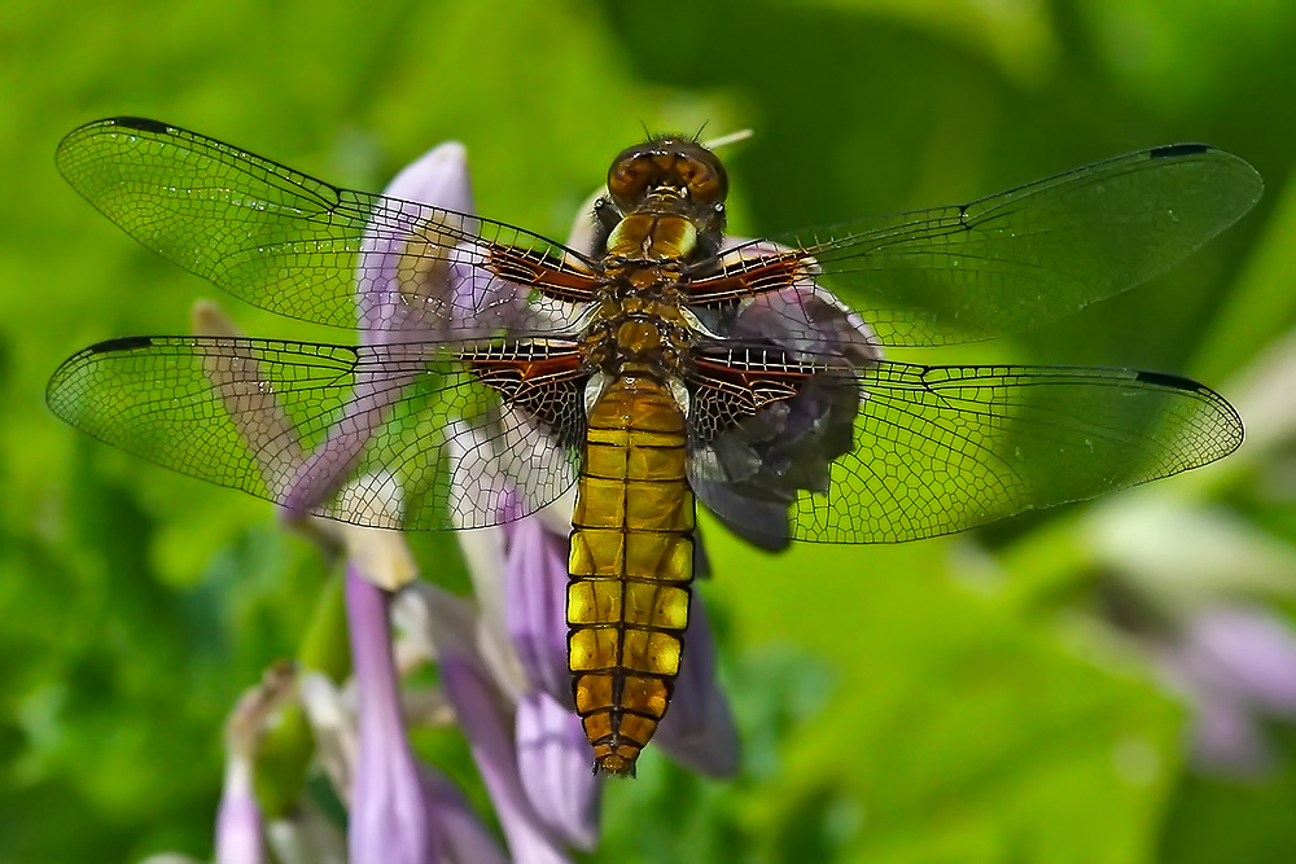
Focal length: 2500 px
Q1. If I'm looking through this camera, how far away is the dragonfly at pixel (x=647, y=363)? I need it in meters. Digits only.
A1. 0.153

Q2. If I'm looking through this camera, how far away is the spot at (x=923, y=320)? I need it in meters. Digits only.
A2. 0.159

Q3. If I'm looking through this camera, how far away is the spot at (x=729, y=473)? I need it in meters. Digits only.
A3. 0.149

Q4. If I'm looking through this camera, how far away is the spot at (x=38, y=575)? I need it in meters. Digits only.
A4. 0.189

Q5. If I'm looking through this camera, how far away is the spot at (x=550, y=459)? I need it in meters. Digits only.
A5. 0.151

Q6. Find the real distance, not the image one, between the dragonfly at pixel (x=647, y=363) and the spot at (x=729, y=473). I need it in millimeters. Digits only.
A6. 9

